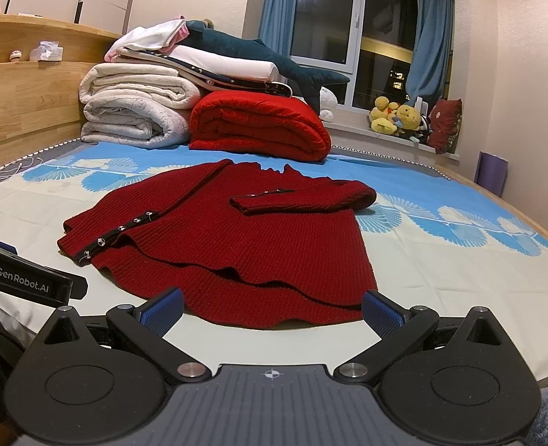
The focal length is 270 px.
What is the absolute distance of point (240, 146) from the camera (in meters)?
1.049

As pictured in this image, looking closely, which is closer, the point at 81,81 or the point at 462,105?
the point at 81,81

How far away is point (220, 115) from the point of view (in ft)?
3.221

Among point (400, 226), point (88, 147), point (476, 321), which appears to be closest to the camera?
point (476, 321)

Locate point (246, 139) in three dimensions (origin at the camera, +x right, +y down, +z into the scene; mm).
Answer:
(-107, -325, 1040)

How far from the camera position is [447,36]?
5.148 ft

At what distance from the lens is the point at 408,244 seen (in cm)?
49.7

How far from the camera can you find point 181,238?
39.3 centimetres

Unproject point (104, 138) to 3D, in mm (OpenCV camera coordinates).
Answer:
(-759, -381, 1018)

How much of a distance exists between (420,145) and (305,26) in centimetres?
141.3

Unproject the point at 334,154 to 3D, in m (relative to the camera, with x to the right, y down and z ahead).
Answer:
(0.280, -0.315, 1.223)

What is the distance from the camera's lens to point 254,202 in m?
0.538

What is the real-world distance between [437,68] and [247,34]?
1535 millimetres

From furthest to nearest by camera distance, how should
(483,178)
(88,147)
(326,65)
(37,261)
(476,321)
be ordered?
(326,65)
(483,178)
(88,147)
(37,261)
(476,321)

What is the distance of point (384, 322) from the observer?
0.326 feet

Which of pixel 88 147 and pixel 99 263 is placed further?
pixel 88 147

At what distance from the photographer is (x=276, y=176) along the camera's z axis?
0.737 metres

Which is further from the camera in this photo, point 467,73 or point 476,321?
point 467,73

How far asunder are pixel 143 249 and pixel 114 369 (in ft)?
1.082

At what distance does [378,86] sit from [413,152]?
0.969m

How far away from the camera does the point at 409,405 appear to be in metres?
0.042

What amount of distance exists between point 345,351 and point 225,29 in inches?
65.64

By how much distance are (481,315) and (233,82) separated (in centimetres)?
117.7
